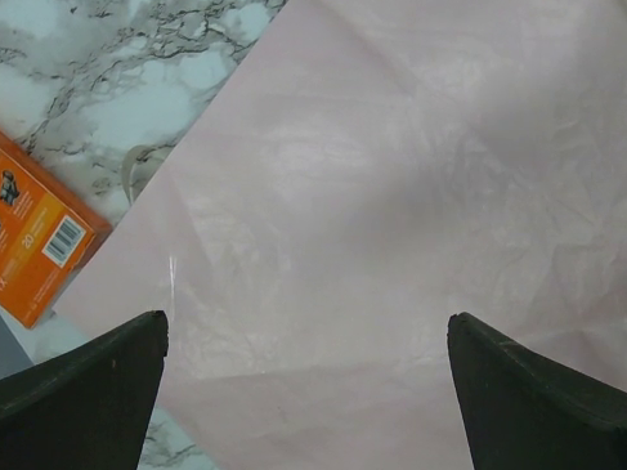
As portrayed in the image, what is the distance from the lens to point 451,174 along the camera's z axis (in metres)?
0.316

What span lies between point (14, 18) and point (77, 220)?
0.472ft

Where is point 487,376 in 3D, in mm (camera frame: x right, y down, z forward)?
(40, 33, 113)

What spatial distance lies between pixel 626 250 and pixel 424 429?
0.574 feet

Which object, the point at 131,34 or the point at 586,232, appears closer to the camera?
the point at 586,232

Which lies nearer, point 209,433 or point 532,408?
point 532,408

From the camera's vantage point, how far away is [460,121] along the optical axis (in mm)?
310

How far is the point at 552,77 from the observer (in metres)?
0.295

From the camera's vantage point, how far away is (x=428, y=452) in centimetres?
34.0

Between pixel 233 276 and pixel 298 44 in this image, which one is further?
pixel 233 276

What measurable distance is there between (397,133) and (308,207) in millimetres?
74

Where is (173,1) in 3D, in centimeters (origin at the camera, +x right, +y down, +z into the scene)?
(-9.0, -14.9, 33.0)

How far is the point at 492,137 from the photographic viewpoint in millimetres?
308

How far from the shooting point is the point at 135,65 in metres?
0.342

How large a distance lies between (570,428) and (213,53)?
31.4cm

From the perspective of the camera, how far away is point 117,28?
340mm

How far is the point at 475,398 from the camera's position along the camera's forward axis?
122mm

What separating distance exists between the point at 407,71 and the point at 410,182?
67 mm

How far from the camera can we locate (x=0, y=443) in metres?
0.074

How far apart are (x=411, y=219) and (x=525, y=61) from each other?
11.5 centimetres

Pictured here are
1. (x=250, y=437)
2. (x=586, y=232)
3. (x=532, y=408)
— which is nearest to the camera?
(x=532, y=408)

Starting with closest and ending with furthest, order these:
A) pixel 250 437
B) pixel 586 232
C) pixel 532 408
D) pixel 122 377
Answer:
pixel 532 408 < pixel 122 377 < pixel 586 232 < pixel 250 437

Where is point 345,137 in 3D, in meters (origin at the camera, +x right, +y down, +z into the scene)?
(0.021, -0.062, 0.323)
